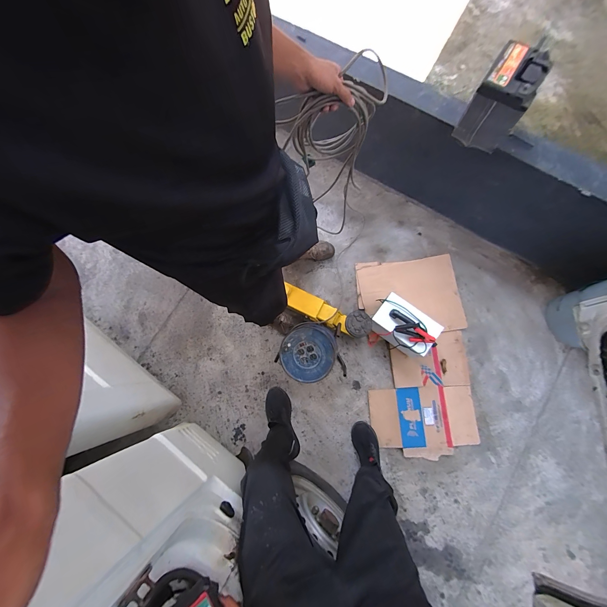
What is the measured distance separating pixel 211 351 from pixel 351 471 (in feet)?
3.016

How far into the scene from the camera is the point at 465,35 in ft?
6.032

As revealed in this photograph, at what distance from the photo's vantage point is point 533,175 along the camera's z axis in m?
1.050

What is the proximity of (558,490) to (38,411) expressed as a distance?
1952mm

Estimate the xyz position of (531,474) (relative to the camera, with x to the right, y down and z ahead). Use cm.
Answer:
(109.6, 82.0, 130.1)

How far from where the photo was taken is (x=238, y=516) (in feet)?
2.093

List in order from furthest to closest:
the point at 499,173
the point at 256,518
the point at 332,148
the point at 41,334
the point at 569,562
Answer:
1. the point at 569,562
2. the point at 499,173
3. the point at 332,148
4. the point at 256,518
5. the point at 41,334

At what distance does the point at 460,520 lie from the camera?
1248 mm

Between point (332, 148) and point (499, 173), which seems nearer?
point (332, 148)

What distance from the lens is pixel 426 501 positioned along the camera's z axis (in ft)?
4.143

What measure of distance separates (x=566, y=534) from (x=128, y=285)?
256.4 cm

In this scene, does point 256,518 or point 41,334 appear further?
point 256,518

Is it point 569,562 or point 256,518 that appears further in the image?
point 569,562

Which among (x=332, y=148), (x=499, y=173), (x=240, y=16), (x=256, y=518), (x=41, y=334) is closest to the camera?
(x=240, y=16)

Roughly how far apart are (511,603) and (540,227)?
1691mm

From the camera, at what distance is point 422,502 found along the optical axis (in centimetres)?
126.1

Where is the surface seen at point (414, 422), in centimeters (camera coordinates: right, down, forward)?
(54.2, 58.1, 132.9)

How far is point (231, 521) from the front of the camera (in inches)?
24.54

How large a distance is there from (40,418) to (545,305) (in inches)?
79.01

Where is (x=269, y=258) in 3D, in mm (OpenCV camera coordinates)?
(-59, -77, 466)

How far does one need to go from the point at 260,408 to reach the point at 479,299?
1.303m

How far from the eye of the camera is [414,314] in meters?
1.238

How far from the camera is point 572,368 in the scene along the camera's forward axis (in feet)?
4.661
